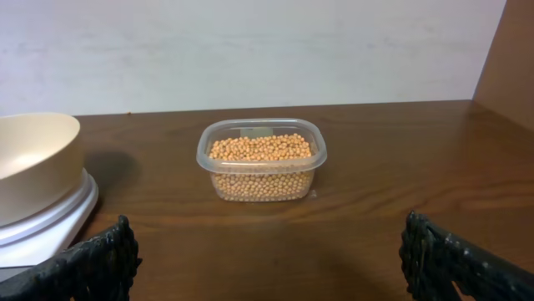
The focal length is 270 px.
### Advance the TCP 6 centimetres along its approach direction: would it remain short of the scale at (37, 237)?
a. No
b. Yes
b.

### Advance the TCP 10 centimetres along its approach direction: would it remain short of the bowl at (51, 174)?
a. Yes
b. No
a.

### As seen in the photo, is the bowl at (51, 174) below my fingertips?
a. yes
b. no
b.

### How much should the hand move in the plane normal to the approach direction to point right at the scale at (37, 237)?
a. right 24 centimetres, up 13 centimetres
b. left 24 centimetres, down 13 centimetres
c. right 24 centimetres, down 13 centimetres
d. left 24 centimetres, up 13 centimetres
b.

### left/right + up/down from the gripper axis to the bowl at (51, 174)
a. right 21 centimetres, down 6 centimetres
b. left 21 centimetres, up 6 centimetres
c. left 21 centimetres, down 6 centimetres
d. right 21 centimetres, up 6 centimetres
c.

